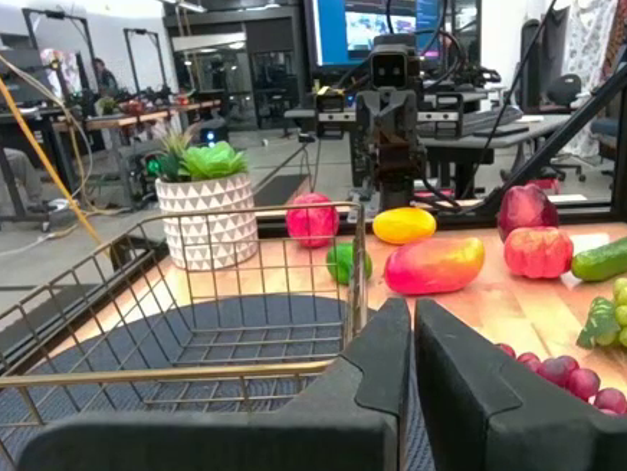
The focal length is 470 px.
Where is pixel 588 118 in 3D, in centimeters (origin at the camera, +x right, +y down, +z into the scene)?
(40.9, -17.4, 65.2)

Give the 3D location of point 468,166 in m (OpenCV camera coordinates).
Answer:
(0.398, -0.177, 1.164)

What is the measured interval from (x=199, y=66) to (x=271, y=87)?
0.84 m

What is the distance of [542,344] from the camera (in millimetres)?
401

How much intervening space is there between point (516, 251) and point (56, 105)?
4443 millimetres

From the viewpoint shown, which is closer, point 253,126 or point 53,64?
point 53,64

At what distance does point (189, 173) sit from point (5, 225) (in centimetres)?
461.4

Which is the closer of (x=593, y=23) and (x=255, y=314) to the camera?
(x=255, y=314)

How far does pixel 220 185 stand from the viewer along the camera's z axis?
0.65m

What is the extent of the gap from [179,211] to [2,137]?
4.10 meters

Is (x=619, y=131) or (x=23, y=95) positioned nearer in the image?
(x=619, y=131)

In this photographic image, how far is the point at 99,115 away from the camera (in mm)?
4584

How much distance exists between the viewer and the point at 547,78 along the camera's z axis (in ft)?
16.84

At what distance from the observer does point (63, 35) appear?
486.3 centimetres

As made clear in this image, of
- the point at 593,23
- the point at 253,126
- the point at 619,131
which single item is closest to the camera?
the point at 619,131

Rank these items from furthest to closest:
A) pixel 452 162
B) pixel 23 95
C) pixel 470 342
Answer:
pixel 23 95 → pixel 452 162 → pixel 470 342

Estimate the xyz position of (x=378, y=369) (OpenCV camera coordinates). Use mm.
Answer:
(10, 21, 71)

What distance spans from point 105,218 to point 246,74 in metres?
2.43

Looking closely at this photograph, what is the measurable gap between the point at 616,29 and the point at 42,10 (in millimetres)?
5544

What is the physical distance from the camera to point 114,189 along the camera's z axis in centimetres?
477.1

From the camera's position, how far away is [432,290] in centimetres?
51.4

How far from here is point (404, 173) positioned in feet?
2.37

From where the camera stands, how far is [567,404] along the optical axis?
57 mm
